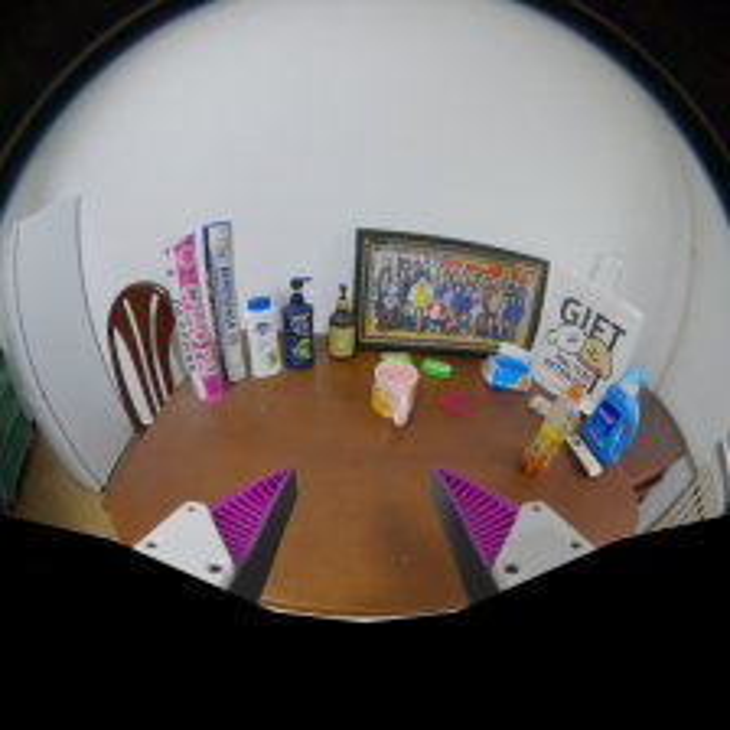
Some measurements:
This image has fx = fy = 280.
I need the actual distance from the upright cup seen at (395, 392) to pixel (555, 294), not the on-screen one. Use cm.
54.8 centimetres

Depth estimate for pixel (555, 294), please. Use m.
0.661 metres

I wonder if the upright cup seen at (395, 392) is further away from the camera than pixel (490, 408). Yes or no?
no

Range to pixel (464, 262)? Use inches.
30.2 inches

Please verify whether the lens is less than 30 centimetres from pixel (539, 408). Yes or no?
no

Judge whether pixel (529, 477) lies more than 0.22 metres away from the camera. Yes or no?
yes

